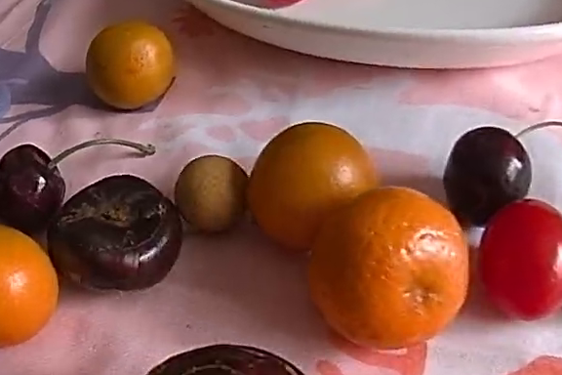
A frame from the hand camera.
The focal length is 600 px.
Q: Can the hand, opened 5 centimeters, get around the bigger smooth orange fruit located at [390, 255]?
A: yes
